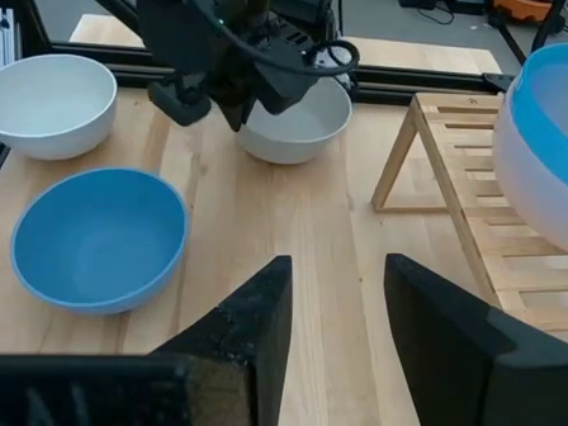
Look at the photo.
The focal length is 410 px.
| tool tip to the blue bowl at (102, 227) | 38.3 cm |
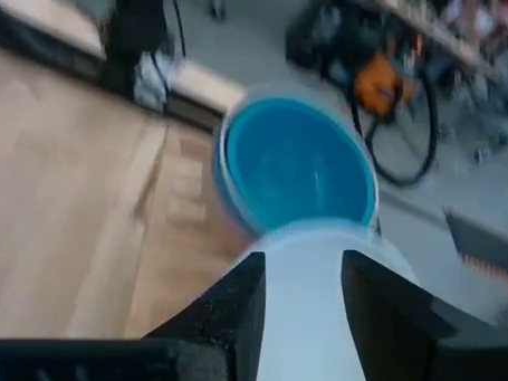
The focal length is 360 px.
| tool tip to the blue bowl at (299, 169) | 26.0 cm |
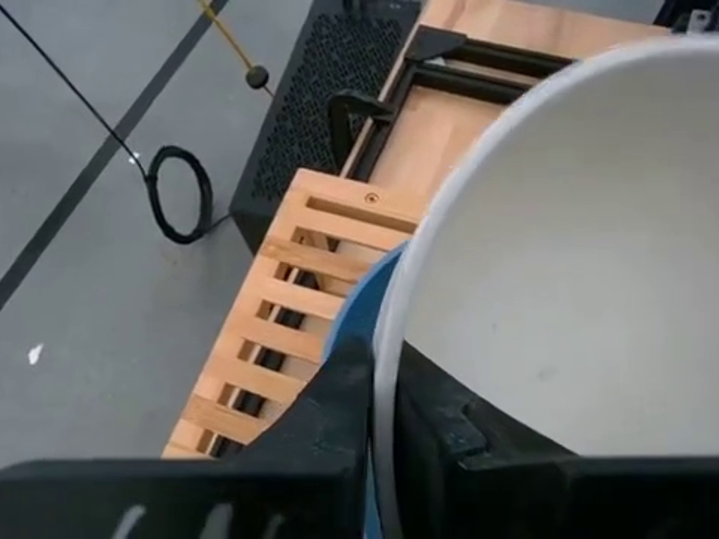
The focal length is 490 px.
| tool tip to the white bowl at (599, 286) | 7.8 cm |
